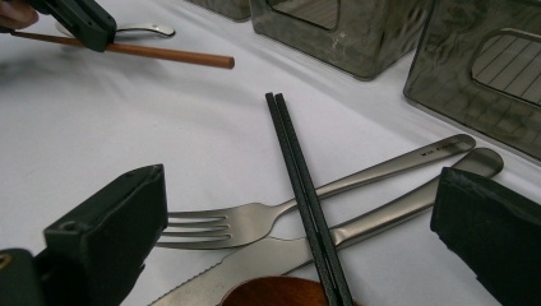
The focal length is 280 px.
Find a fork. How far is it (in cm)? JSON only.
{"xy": [237, 226], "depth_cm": 14.8}
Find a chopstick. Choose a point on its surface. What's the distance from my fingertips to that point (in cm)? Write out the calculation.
Where the fingertips would meet: pixel (292, 169), depth ≈ 11.2 cm
Chopstick: pixel (318, 233), depth ≈ 13.5 cm
Forward = object depth − fingertip depth = 13.5 − 11.2 = 2.3 cm
Right of the fingertips ≈ 1.5 cm
Down from the fingertips ≈ 3.3 cm
Distance = √(forward² + right² + down²) = √(2.3² + 1.5² + 3.3²) = 4.3 cm
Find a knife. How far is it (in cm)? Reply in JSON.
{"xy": [273, 256], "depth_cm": 13.5}
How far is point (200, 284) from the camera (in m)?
0.130
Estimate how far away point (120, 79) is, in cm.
26.6
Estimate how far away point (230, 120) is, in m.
0.208
